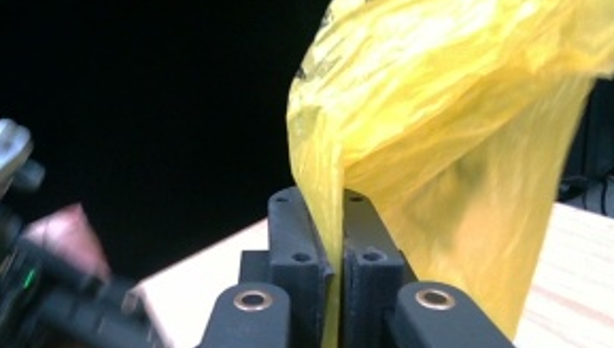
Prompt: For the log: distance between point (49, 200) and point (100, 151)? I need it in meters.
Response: 0.160

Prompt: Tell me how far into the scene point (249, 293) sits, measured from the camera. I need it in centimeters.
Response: 7.4

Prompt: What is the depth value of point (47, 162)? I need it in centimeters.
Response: 99.8

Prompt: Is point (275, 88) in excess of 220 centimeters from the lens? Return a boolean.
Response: false

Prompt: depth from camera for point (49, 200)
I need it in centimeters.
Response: 101.8

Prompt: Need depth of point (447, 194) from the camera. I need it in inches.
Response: 6.7

